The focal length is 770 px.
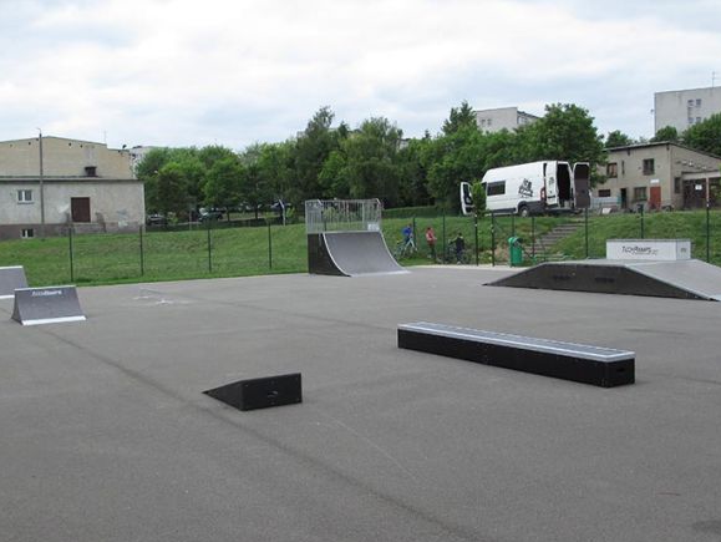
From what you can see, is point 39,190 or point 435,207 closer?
point 39,190

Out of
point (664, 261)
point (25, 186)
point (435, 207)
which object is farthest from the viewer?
point (435, 207)

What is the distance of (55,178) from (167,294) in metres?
42.3

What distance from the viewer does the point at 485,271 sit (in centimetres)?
2747

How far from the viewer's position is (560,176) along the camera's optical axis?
124 ft

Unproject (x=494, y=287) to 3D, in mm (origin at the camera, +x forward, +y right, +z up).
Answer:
(20161, 3494, -419)

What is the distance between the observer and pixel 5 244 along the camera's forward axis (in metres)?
41.9

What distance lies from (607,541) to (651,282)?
1391 cm

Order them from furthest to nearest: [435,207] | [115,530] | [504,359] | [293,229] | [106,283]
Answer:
[435,207] → [293,229] → [106,283] → [504,359] → [115,530]

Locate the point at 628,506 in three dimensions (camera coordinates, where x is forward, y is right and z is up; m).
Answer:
(4.21, 1.45, -1.27)

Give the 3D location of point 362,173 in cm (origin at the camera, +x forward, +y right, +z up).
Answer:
(6962, 21, 878)

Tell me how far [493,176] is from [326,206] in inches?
606

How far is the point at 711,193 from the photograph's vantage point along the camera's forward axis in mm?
63149

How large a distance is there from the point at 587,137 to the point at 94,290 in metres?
42.1

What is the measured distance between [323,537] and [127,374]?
17.3 ft

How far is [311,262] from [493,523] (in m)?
24.1

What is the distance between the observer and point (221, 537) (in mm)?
3851

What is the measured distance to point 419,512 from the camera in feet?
13.7

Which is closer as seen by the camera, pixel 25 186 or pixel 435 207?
pixel 25 186

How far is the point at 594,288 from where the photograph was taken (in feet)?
58.9

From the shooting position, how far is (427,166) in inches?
2931

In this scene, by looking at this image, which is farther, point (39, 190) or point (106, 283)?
point (39, 190)

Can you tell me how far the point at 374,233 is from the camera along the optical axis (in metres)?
28.9
